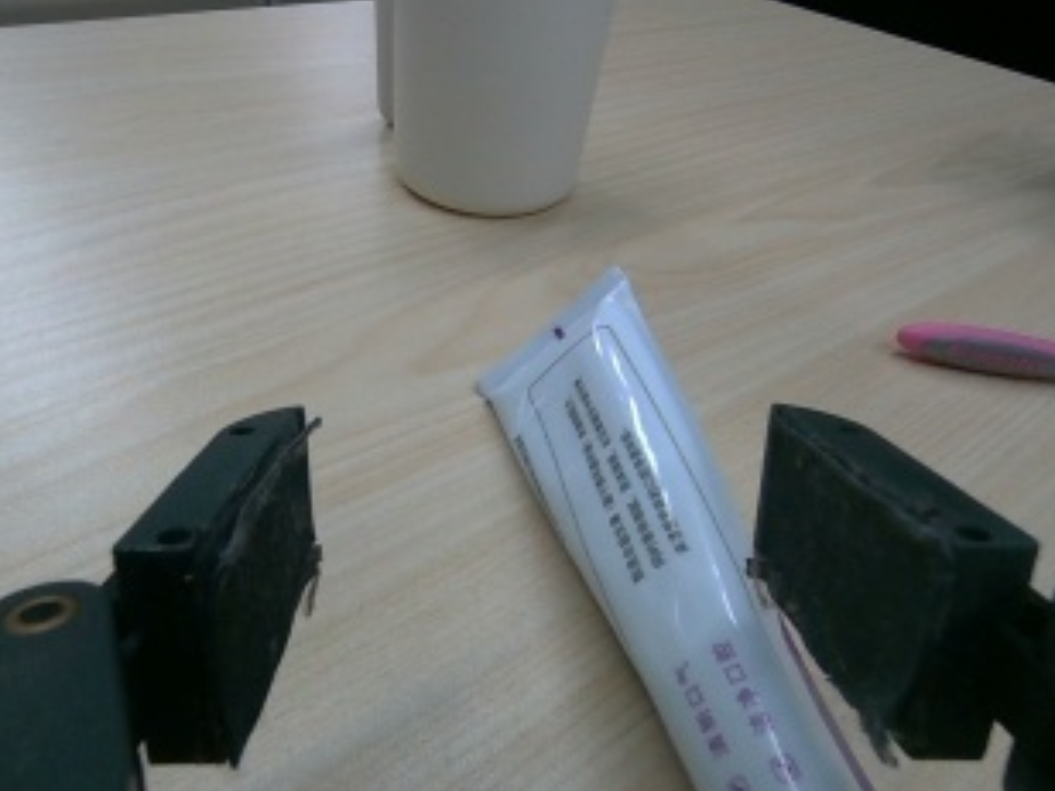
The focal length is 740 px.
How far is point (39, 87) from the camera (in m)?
0.32
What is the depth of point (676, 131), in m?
0.35
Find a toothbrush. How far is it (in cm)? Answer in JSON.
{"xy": [957, 344], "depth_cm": 21.1}
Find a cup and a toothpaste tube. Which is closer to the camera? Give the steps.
Cup: pixel (498, 49), depth ≈ 22.0 cm
Toothpaste tube: pixel (584, 395), depth ≈ 15.4 cm
Compare the depths: 15.4 < 22.0
Answer: toothpaste tube
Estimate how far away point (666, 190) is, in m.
0.29
